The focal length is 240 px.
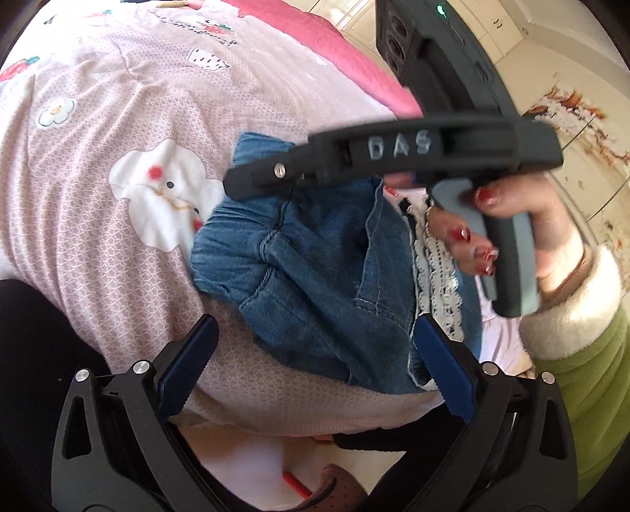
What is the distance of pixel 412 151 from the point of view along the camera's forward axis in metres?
0.067

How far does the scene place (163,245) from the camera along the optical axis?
10.7 cm

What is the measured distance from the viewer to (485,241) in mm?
107

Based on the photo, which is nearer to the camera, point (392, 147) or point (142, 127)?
point (392, 147)

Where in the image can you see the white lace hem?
[443, 293]

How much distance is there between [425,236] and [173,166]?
231 millimetres

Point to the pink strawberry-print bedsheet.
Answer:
(118, 118)

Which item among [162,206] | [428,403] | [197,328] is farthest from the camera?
[428,403]

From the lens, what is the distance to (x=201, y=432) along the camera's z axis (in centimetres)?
38.1

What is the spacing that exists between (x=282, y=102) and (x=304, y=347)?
0.956ft

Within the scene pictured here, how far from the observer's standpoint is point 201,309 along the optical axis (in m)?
0.109

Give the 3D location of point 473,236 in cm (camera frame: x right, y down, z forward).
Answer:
(8.5, -0.8, 10.9)

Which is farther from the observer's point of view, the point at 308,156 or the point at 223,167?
the point at 223,167

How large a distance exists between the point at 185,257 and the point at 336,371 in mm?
105

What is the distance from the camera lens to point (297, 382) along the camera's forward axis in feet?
0.430

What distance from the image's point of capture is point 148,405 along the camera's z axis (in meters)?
0.045

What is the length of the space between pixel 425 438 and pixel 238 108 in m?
0.568

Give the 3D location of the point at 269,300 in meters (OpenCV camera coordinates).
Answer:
(-0.020, 0.021, 0.102)

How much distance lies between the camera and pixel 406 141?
0.218 feet
